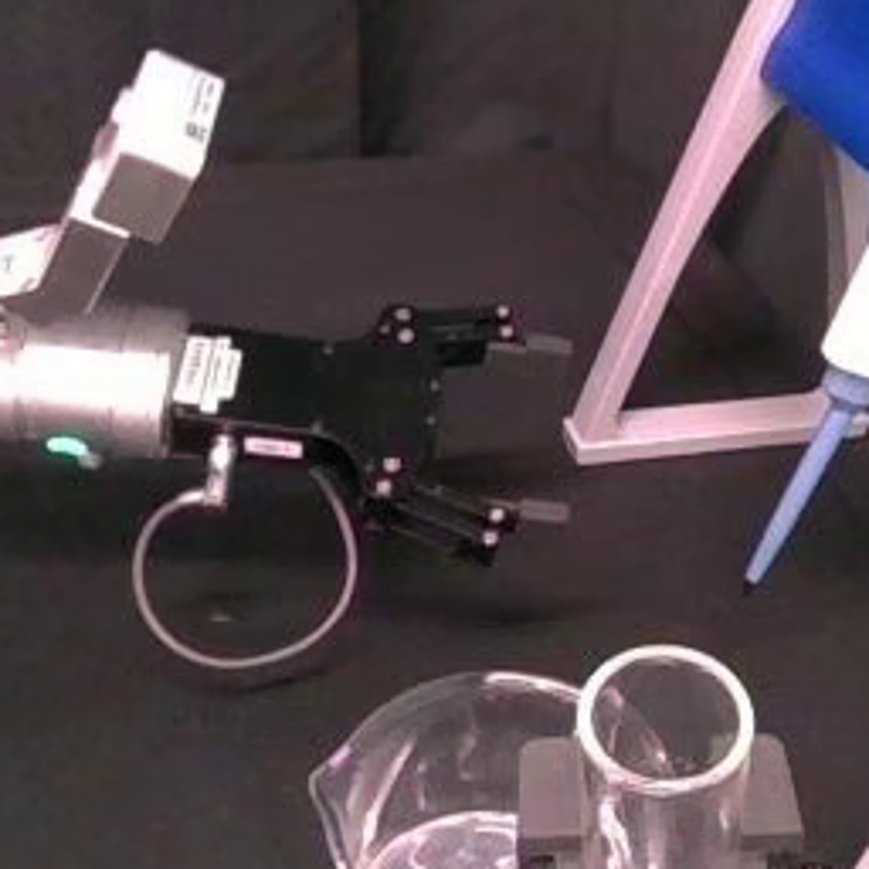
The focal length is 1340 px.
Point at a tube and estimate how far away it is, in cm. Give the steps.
Position in the image: (663, 714)
Opposite edges: (585, 848), (741, 848)
Size in pixels = 741 − 585 = 156 px
Actual size ≈ 1.7 cm
Depth = focal length × actual size ÷ size in pixels = 1340 × 1.7 ÷ 156 = 14.6 cm
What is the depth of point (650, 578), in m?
0.609
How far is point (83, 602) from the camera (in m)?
0.552
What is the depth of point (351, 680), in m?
0.534
